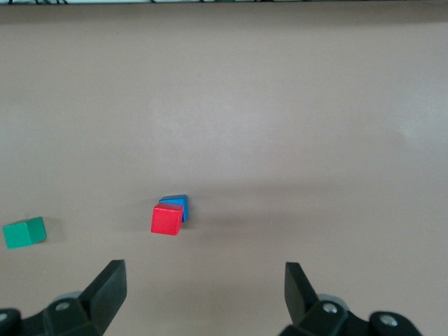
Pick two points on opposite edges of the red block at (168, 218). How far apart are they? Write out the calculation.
Physical size ≈ 5.3 cm
Opposite edges: (152, 217), (181, 220)
Apparent size = √((181 - 152)² + (220 - 217)²) = 29 px
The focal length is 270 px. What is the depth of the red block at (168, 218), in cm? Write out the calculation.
Depth = focal length · physical size / apparent size = 270 · 5.3 / 29 = 49.3 cm
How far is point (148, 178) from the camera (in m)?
0.588
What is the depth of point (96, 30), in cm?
56.3
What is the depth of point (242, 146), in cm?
58.5
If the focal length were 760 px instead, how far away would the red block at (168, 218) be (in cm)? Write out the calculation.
Depth = focal length · physical size / apparent size = 760 · 5.3 / 29 = 138.9 cm
